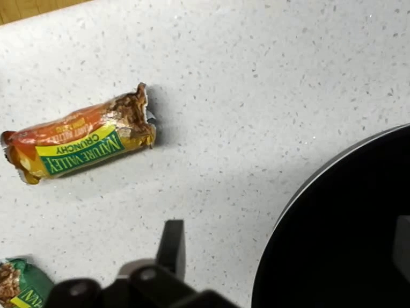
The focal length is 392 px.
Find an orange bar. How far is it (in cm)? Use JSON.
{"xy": [81, 134], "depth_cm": 29.0}
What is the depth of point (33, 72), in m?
0.308
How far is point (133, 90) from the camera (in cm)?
30.5
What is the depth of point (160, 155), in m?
0.317
